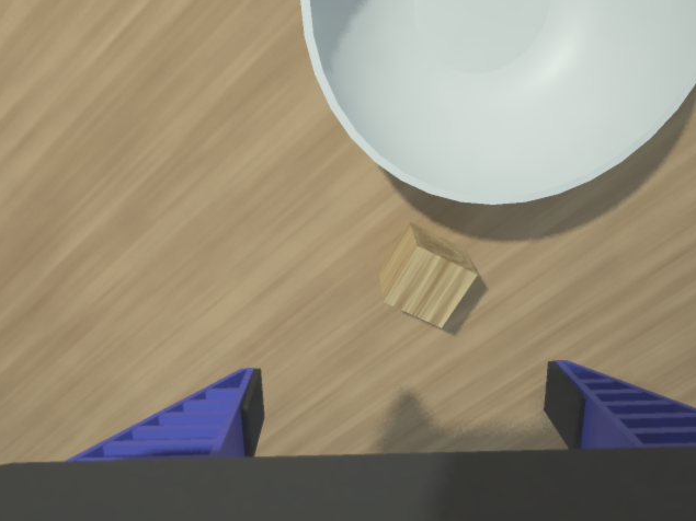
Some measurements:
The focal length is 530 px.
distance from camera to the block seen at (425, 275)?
9.3 inches

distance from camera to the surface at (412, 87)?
8.9 inches

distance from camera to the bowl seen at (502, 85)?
9.0 inches

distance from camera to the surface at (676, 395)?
12.0 inches

